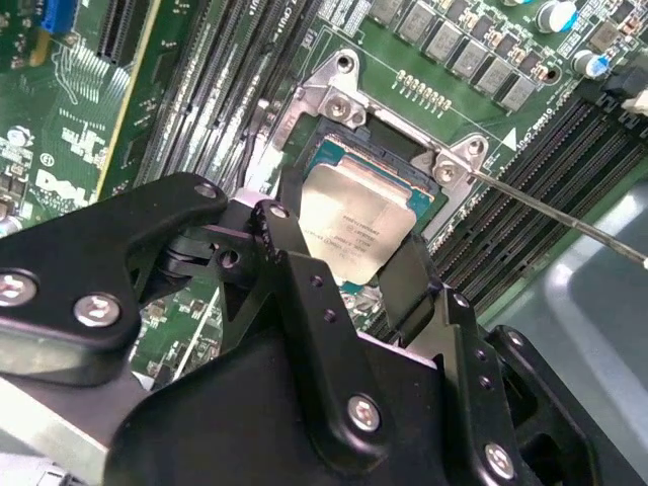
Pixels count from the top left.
Measured from the camera, the spot at pixel (604, 293) is 6 inches away.
The spot at pixel (427, 312) is at a depth of 5 inches.
Out of the cpu at (359, 218) and the thin lever at (567, 218), the one further from the camera is the cpu.
Of the spot at pixel (275, 33) and the spot at pixel (156, 226), nearest the camera position is the spot at pixel (156, 226).
The distance separating the spot at pixel (599, 317) and the spot at pixel (427, 312) is roughly 3 inches.
Relative to the camera, the spot at pixel (599, 317) sits at a depth of 6 inches.
The depth of the spot at pixel (323, 237) is 6 inches.
